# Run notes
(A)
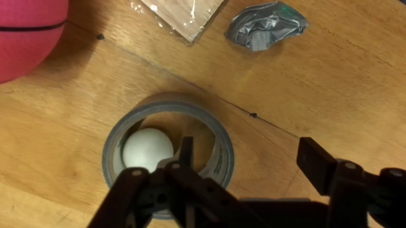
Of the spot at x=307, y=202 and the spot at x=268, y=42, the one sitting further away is the spot at x=268, y=42.
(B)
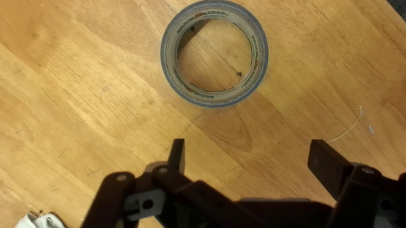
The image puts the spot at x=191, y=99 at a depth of 8.2 inches.
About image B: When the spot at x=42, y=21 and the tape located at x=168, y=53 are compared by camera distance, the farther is the spot at x=42, y=21.
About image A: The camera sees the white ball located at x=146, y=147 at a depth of 7.0 inches.
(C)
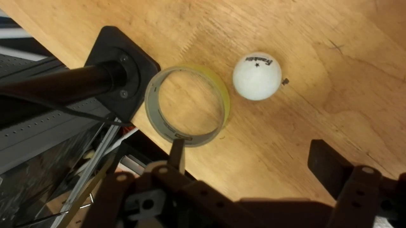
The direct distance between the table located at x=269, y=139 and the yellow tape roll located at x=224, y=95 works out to 2.6 inches.
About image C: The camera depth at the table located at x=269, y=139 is 9.2 inches.
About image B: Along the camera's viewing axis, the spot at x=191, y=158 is 10.9 inches out.
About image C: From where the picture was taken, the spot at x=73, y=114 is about 7.0 inches away.
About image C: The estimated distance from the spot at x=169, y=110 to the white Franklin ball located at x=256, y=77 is 4.4 inches.
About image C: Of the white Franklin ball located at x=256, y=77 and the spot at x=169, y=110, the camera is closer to the white Franklin ball located at x=256, y=77.
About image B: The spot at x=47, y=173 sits 11.5 inches from the camera.
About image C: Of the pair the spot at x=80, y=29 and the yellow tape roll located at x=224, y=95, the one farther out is the spot at x=80, y=29.
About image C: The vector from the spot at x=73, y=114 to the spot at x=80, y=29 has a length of 4.9 inches.
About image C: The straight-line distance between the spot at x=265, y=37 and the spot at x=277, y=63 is 1.2 inches.
